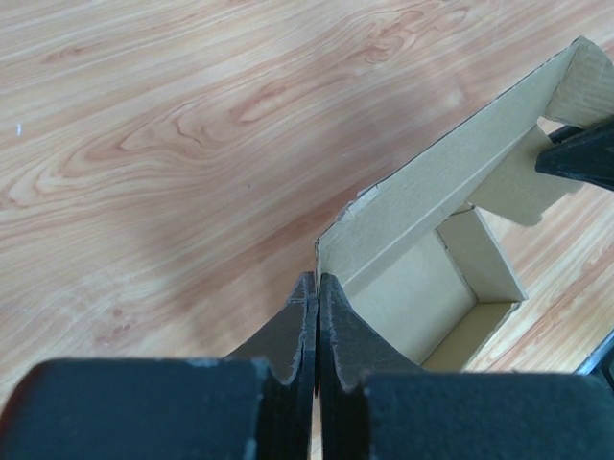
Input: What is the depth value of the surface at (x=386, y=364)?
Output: approx. 74 millimetres
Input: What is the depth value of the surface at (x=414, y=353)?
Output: approx. 339 millimetres
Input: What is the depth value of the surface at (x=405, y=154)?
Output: approx. 354 millimetres
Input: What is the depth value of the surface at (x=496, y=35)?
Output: approx. 403 millimetres
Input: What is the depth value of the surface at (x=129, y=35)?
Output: approx. 288 millimetres
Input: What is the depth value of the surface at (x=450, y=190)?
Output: approx. 180 millimetres
